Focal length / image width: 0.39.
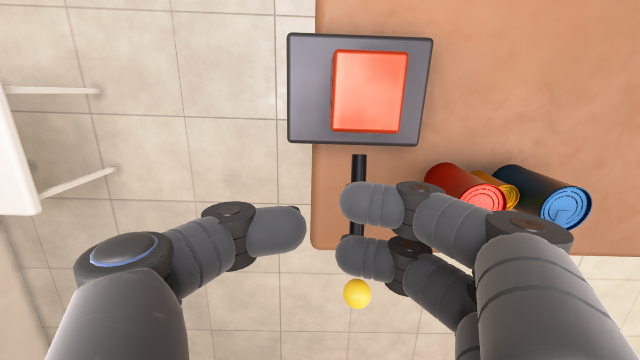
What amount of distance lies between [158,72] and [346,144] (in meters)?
1.049

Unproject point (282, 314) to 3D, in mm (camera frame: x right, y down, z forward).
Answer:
(-202, 723, 1414)

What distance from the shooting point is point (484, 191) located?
0.273 m

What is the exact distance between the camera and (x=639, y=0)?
0.296 meters

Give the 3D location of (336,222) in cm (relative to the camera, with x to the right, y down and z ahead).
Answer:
(2.4, 6.1, 37.8)

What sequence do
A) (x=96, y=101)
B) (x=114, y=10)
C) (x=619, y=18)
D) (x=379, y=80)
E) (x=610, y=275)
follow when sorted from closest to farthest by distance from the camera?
1. (x=379, y=80)
2. (x=619, y=18)
3. (x=114, y=10)
4. (x=96, y=101)
5. (x=610, y=275)

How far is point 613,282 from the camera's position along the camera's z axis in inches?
54.01

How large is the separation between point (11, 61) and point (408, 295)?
160.5 cm

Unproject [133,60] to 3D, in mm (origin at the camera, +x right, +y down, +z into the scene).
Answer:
(-722, -463, 1018)

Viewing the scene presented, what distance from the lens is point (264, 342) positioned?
1.474m

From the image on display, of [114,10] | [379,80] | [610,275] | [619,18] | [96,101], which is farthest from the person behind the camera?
[610,275]

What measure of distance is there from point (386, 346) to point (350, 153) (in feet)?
5.071

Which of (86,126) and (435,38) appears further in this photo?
(86,126)

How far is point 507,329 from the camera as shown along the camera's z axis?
0.167ft

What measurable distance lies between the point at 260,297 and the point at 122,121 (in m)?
1.037

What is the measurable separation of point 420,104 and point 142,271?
0.302 meters

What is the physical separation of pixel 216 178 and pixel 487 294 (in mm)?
1216

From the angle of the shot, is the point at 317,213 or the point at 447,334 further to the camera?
the point at 447,334

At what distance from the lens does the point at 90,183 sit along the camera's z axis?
3.845 feet

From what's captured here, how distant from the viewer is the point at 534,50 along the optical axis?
1.019 feet

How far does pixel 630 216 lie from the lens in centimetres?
38.0

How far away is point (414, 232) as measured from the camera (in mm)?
112

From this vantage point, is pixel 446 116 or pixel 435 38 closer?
pixel 435 38
